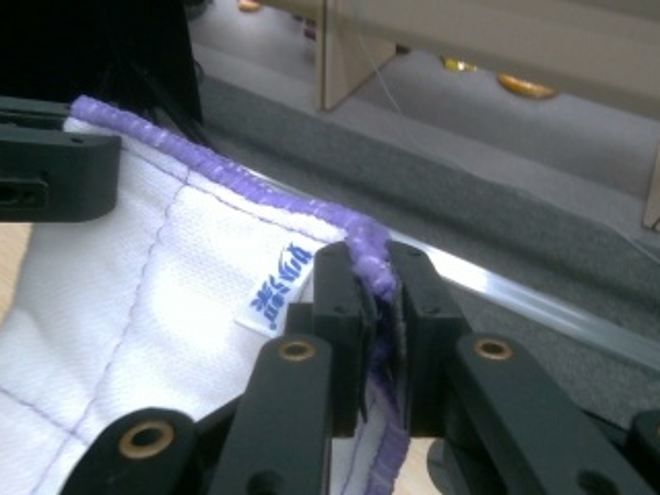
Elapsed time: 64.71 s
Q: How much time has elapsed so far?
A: 64.71 s
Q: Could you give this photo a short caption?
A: Black robot grippers hold up a white cloth with a purple border.
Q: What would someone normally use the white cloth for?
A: It is normally used for wiping and drying surfaces or dishes.
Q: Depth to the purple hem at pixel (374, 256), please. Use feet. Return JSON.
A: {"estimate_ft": 0.3}
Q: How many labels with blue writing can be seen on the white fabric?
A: Just one
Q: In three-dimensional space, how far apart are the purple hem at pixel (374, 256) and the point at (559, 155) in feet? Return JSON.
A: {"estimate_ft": 5.7}
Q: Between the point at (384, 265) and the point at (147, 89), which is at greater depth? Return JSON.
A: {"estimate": "point at (147, 89)"}
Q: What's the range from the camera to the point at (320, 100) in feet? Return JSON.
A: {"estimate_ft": 5.5}
